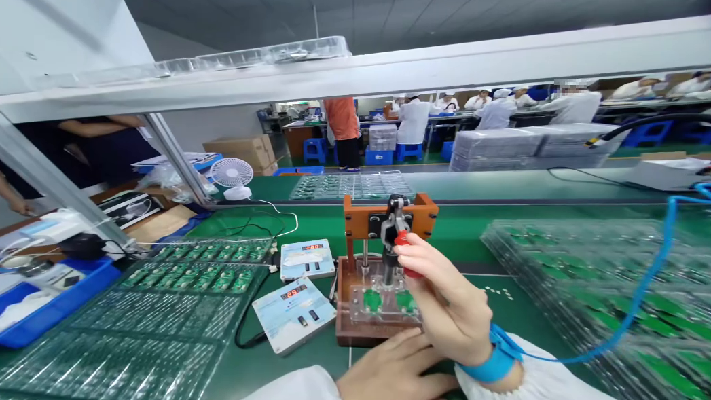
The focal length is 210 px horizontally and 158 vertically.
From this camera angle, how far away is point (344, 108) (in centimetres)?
240.3

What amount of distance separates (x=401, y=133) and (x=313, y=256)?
3453 mm

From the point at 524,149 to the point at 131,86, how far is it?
2.660 metres

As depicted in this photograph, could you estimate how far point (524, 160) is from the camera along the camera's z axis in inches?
88.79

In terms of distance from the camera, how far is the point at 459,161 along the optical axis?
2339 mm

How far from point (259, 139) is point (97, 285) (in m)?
2.093

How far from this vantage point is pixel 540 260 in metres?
0.471

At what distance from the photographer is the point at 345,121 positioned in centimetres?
255.4

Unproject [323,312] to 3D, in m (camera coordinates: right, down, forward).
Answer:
(-0.058, 0.260, 0.369)

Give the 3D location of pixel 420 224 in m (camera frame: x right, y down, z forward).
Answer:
(0.087, 0.046, 0.311)

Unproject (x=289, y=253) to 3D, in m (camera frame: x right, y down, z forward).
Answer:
(-0.160, 0.172, 0.494)

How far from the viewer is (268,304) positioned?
37.7 centimetres

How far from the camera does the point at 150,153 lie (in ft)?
4.220

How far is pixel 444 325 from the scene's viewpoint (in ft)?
0.628

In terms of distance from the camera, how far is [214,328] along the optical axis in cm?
35.3

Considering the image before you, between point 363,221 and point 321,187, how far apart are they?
676 millimetres

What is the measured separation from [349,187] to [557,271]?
681 mm

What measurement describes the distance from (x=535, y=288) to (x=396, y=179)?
0.691 meters
